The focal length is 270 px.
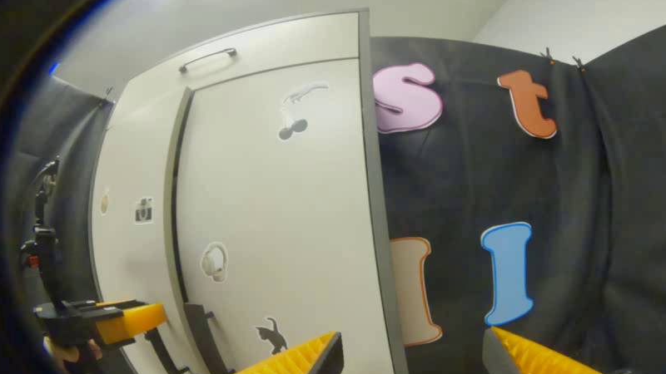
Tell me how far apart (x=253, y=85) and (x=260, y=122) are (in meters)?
0.080

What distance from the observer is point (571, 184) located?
51.2 cm

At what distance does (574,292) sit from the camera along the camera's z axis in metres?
0.446

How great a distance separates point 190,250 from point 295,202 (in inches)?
6.19

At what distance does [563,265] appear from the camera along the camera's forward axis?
0.473 meters

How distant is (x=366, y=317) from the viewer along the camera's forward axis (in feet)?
0.831

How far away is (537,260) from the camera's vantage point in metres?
0.497

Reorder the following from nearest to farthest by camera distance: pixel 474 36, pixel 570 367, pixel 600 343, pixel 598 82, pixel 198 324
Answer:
pixel 570 367, pixel 198 324, pixel 600 343, pixel 598 82, pixel 474 36

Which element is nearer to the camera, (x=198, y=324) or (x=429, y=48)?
(x=198, y=324)

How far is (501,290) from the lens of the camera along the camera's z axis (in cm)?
50.0

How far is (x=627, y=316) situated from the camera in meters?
0.298

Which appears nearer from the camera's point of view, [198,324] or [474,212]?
[198,324]

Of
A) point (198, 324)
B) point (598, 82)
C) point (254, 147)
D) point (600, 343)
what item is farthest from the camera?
point (598, 82)

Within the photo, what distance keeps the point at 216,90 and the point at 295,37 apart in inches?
6.12

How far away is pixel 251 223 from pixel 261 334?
146mm

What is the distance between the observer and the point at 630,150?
403mm

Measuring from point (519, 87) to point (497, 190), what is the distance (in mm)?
394

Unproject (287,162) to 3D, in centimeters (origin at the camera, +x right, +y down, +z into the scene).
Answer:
(-5.3, -3.2, 30.6)

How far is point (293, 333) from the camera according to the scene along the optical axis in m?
0.260

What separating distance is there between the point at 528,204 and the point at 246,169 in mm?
625

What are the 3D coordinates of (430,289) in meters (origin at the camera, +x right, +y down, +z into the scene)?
(0.214, 0.265, 0.532)

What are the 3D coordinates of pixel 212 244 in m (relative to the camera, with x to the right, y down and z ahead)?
(-0.150, 0.070, 0.295)

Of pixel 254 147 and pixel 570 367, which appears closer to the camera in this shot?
pixel 570 367
